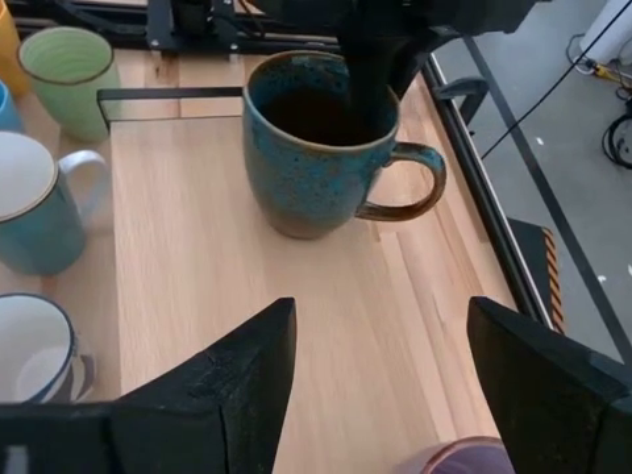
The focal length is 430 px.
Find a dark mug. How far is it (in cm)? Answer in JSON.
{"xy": [319, 152], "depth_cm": 23.9}
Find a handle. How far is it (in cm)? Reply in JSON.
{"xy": [410, 152], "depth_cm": 27.4}
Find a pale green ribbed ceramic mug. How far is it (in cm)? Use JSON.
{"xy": [67, 63], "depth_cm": 46.6}
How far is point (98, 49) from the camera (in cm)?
46.3
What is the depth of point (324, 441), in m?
0.280
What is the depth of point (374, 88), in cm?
27.2
